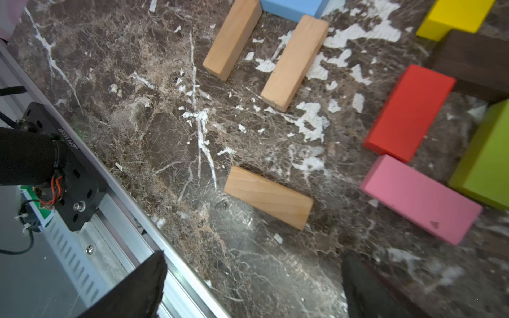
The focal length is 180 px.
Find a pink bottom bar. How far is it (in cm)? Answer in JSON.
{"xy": [420, 198], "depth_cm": 12.0}
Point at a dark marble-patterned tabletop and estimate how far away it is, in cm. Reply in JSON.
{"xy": [165, 124], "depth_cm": 20.6}
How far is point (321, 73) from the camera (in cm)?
16.2
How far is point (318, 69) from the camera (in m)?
0.163
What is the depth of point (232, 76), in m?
0.186
